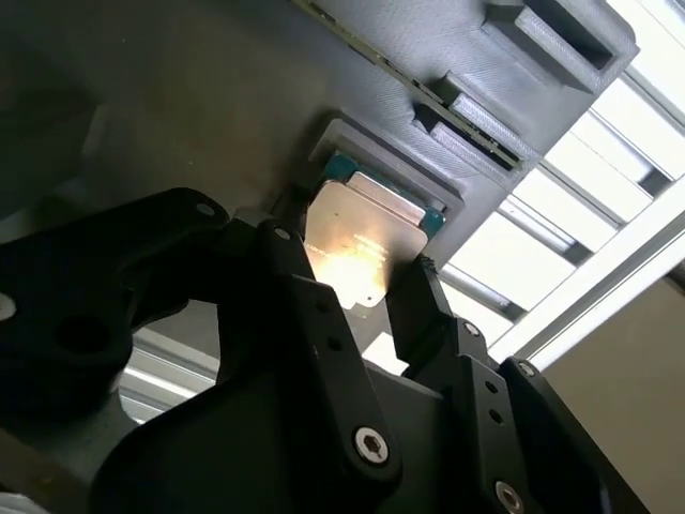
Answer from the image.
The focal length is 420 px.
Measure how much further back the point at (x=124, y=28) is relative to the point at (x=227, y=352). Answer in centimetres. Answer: 3.6 centimeters.
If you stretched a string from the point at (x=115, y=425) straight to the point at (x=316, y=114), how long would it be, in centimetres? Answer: 11.7 centimeters.
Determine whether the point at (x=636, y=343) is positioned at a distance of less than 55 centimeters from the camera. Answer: Yes.
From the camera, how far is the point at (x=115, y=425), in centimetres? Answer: 6.1 centimeters.
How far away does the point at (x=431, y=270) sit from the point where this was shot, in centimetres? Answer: 14.8 centimeters.
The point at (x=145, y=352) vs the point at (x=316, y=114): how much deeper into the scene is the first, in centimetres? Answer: 6.9 centimeters.
